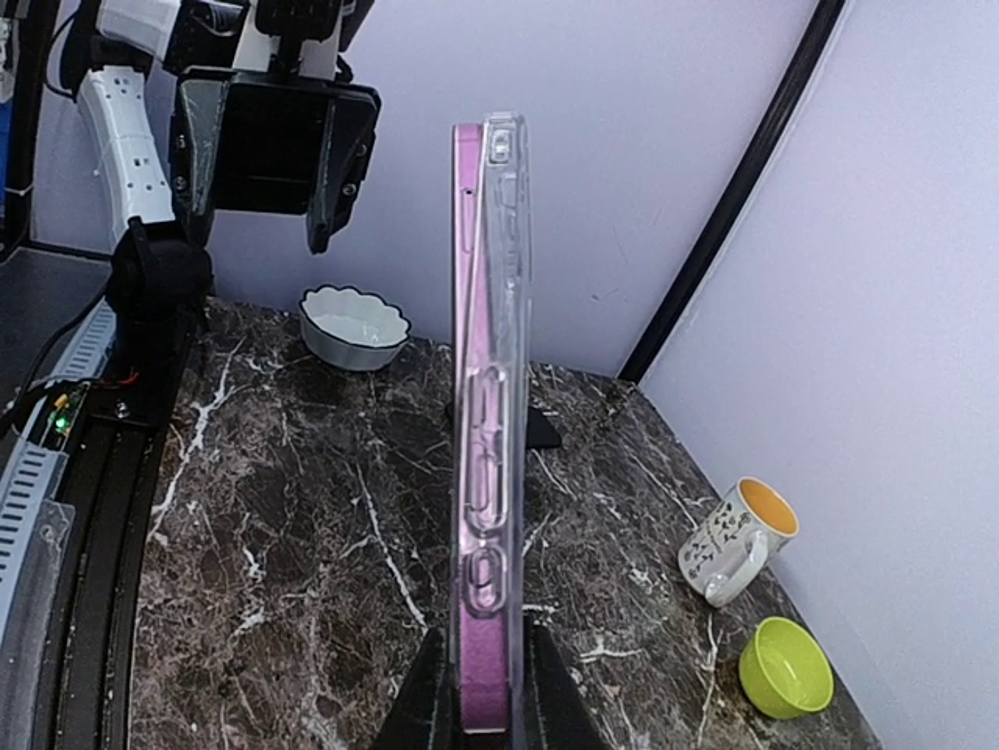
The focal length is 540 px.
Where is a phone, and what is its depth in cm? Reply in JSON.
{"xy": [490, 149], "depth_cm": 11.3}
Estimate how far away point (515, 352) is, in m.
0.091
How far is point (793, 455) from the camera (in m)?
0.658
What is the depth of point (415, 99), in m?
0.605
